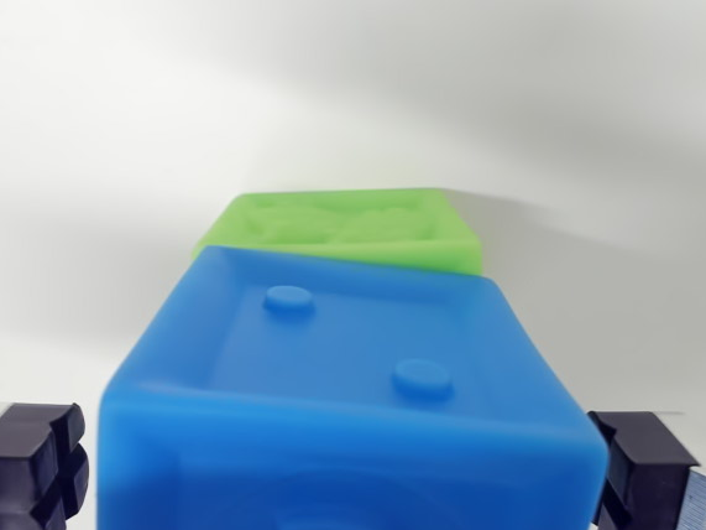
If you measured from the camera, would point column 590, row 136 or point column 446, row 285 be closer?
Point column 446, row 285.
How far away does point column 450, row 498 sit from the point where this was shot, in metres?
0.072 metres.
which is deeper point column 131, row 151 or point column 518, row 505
Point column 131, row 151.
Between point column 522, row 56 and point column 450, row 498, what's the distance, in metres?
0.117 metres.
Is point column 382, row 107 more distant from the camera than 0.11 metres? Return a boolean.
True
